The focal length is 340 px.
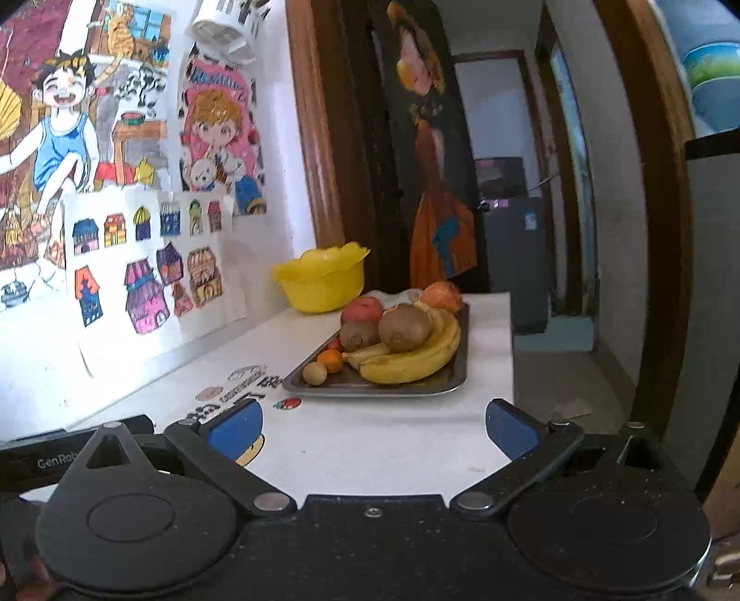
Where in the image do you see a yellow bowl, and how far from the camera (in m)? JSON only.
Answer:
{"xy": [324, 278], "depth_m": 0.658}

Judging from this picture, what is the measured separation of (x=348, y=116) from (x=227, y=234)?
50.6 cm

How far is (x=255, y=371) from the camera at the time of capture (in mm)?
467

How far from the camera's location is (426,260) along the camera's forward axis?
1.23 meters

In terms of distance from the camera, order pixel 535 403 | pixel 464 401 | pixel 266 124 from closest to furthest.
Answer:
pixel 464 401, pixel 266 124, pixel 535 403

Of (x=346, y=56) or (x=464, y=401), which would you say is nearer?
(x=464, y=401)

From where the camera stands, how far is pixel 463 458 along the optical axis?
0.24 m

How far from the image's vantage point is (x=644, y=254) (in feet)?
2.93

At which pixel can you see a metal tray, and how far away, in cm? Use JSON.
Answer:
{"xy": [444, 384], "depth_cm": 34.9}

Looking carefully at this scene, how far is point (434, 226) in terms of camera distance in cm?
126.4

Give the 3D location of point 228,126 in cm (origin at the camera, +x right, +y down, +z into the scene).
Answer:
(-31.3, -41.6, 61.5)

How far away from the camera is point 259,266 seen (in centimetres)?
73.9

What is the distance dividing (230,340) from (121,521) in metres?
0.64

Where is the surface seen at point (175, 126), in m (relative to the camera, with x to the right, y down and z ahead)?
(-0.362, -0.351, 0.481)

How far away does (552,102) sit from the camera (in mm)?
1891

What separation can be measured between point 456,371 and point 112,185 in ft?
1.79

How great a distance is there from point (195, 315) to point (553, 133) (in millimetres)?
2552

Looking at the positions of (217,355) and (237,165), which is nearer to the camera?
(217,355)

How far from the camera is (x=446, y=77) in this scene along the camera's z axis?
1.34 meters
